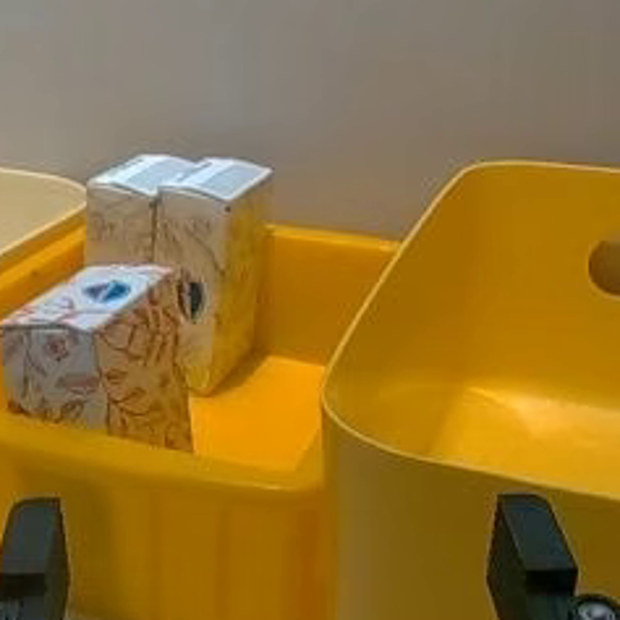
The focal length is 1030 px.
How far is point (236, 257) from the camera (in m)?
0.476
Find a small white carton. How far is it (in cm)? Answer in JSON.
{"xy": [215, 207], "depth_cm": 45.5}
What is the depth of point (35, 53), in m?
0.551
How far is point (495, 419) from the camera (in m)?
0.485
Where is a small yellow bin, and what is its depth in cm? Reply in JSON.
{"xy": [197, 548], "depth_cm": 31.3}
